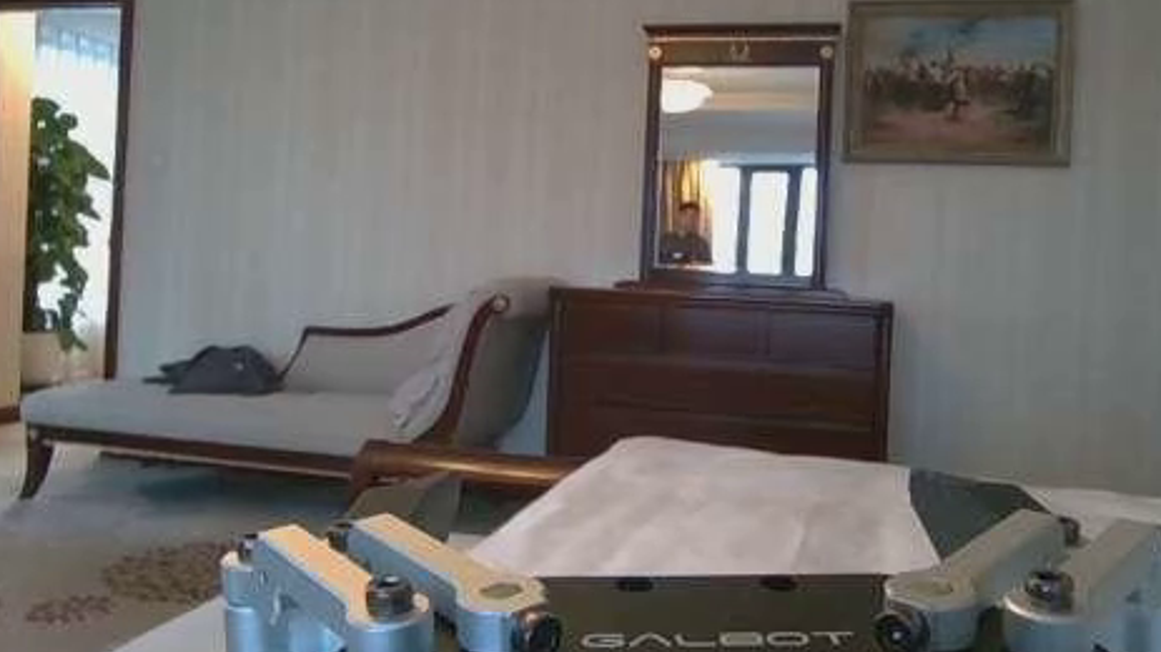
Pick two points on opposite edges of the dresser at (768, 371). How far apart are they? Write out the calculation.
Actual span ≈ 110.6 cm
Opposite edges: (550, 370), (889, 373)
Span in the image = √((889 - 550)² + (373 - 370)²) = 339 px
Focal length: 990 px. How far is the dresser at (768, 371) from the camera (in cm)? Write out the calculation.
Distance from the camera = focal length × actual span / span in the image = 990 × 110.6 / 339 = 323.0 cm
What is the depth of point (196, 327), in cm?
407.2
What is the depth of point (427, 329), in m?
3.80
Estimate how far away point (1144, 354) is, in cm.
335.4
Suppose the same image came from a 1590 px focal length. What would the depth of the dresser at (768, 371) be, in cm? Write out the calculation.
Distance from the camera = focal length × actual span / span in the image = 1590 × 110.6 / 339 = 518.7 cm
